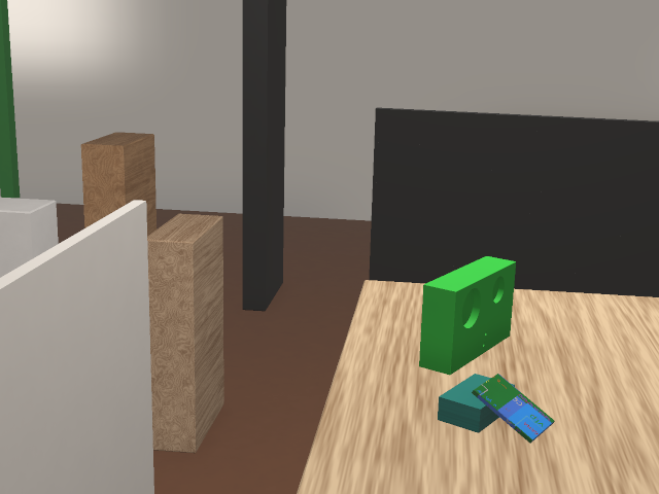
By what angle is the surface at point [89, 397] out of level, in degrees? Approx. 90 deg
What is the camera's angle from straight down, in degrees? Approx. 75 deg
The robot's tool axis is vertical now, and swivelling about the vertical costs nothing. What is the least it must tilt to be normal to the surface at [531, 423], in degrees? Approx. 27 deg
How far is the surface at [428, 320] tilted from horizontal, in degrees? Approx. 90 deg
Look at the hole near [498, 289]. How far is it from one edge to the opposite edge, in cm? Approx. 3 cm
